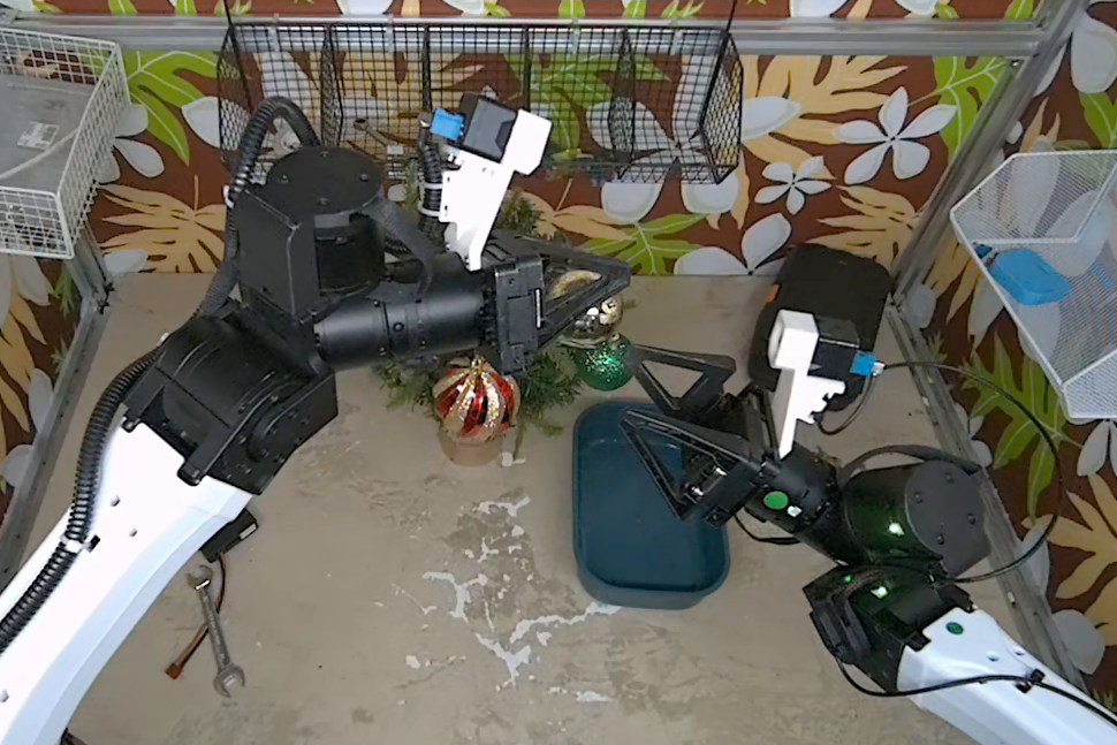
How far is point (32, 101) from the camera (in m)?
0.96
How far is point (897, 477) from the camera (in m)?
0.52
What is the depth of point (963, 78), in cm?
101.8
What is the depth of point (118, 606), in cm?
40.7
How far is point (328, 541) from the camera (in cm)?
98.3
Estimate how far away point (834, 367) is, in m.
0.53
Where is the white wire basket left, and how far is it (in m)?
(6, 139), 0.874 m
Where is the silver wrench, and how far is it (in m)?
(199, 577), 0.936 m
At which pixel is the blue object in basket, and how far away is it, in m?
(1027, 273), 0.880 m
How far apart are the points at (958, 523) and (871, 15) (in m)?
0.69
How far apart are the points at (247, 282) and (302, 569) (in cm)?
58.8
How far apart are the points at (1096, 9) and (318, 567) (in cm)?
104.4
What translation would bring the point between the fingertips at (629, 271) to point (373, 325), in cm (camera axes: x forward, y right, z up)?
-5.5, -15.0, -3.6
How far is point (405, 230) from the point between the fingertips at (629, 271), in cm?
17.1
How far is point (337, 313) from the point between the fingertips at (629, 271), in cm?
18.2
